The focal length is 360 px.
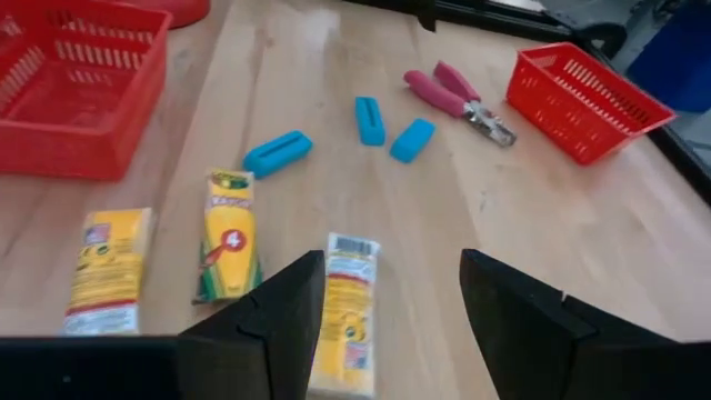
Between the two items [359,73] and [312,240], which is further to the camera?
[359,73]

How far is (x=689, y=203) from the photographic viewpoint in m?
0.39

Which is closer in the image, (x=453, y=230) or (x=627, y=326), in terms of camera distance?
(x=627, y=326)

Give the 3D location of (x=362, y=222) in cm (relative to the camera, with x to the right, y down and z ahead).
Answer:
(0.4, 1.5, 27.3)

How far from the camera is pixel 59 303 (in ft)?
0.63

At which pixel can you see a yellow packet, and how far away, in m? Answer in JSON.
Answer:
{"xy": [346, 300], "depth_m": 0.211}

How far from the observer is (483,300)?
0.09m

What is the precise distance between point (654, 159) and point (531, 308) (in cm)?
49.3

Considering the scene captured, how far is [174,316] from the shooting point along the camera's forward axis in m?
0.20

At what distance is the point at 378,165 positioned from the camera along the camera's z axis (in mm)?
317

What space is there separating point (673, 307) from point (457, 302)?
0.19m

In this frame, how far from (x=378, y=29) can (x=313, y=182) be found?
0.30 m

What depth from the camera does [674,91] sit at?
99.18 inches

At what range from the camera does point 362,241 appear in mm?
239

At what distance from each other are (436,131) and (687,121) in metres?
3.16

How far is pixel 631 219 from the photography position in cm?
34.9

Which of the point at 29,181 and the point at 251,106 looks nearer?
the point at 29,181

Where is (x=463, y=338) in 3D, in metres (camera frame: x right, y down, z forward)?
(0.069, 0.088, 0.233)
